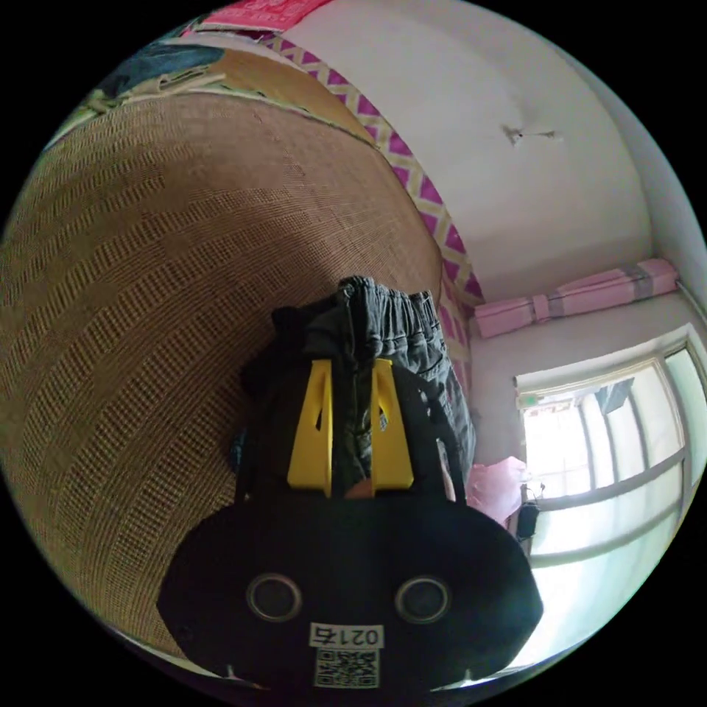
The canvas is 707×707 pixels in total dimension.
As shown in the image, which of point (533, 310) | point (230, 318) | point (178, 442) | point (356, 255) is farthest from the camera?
point (533, 310)

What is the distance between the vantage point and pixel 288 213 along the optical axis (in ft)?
1.205

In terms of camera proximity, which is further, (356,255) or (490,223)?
(490,223)

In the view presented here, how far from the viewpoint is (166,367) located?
17.9 centimetres

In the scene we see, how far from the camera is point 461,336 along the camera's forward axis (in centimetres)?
126.3

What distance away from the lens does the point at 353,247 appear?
0.527 m

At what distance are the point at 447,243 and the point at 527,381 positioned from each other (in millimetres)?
1273

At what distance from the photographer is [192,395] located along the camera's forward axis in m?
0.197

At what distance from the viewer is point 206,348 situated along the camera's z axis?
0.221 m

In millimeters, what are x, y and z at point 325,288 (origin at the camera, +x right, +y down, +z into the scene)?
(-61, -146, 411)

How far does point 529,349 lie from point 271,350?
1.612m

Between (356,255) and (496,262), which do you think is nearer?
(356,255)

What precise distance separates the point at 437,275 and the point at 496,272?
0.855 meters

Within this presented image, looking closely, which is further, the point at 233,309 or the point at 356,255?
the point at 356,255

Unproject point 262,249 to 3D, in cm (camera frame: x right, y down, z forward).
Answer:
(-15.9, -18.8, 30.9)

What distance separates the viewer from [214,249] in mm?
243

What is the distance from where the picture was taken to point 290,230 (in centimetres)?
36.5

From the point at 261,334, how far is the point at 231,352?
5.3 centimetres

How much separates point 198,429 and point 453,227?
77.68 inches

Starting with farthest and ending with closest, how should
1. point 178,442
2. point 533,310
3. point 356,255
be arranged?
1. point 533,310
2. point 356,255
3. point 178,442

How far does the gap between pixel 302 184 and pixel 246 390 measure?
51.8 centimetres

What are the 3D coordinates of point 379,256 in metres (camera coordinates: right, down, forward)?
(0.077, -0.335, 0.630)

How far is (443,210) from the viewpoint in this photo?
4.470 feet
